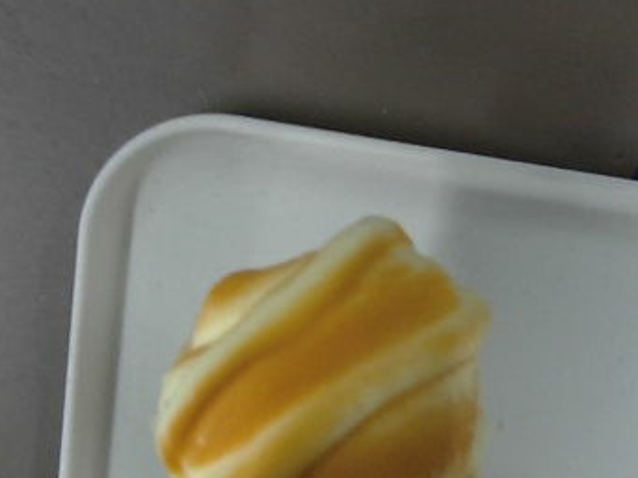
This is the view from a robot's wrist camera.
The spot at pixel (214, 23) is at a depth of 0.210 meters.
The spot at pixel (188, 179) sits 0.217 meters from the camera.
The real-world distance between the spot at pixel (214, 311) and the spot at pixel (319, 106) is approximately 0.076 meters.
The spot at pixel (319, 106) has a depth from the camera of 0.214 meters.
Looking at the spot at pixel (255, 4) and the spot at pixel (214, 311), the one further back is the spot at pixel (255, 4).
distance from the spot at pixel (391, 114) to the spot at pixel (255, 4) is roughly 0.042 meters
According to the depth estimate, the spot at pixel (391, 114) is 0.214 meters from the camera.
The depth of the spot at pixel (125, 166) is 0.213 meters.
